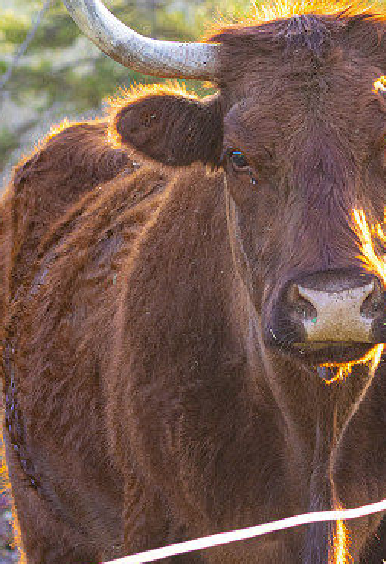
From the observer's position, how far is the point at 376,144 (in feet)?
22.7

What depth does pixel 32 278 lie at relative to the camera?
449 inches

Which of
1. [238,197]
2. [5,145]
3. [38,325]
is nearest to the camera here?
[238,197]

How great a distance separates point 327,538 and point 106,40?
1470 mm

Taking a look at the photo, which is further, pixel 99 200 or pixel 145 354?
pixel 99 200

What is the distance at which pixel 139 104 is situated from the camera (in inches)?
302

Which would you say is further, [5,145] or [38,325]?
[5,145]

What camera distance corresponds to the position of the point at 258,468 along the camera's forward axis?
303 inches

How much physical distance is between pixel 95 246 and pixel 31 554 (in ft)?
4.71

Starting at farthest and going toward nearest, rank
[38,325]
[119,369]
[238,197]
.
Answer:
[38,325]
[119,369]
[238,197]

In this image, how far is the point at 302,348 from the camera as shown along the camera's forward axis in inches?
246

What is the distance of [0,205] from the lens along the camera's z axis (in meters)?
12.5

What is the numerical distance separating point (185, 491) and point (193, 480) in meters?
0.08

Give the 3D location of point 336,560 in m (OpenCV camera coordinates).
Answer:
(0.39, 0.76, 7.41)

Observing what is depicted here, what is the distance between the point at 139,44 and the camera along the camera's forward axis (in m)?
7.34

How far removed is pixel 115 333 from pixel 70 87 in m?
30.7

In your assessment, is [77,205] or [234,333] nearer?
[234,333]

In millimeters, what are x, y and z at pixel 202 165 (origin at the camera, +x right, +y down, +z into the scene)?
(28, -358, 8341)

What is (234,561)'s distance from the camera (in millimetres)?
7844

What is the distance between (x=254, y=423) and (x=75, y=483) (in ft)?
7.82

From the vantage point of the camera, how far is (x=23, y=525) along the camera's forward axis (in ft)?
36.2

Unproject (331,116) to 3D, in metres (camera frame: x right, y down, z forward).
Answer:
(0.35, -0.42, 6.83)

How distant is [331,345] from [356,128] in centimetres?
81
